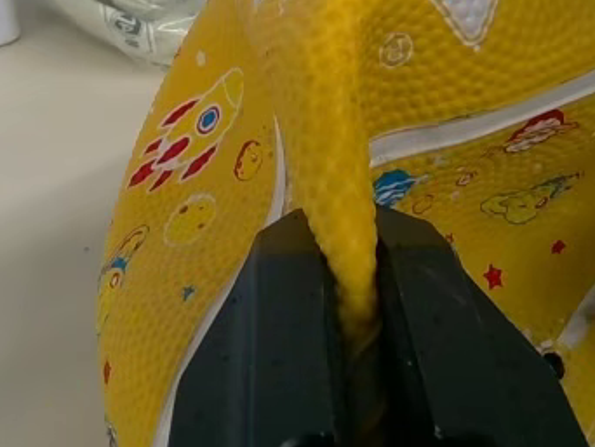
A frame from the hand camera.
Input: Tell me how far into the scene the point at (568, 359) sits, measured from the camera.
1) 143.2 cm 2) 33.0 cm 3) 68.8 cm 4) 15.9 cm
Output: 4
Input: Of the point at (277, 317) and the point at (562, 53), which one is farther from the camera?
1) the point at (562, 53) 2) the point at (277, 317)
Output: 1
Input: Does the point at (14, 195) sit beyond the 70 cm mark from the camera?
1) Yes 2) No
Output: 2
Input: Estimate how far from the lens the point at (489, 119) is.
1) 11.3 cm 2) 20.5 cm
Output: 1
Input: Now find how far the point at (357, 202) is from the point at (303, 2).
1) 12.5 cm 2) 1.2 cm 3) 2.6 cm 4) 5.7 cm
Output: 3
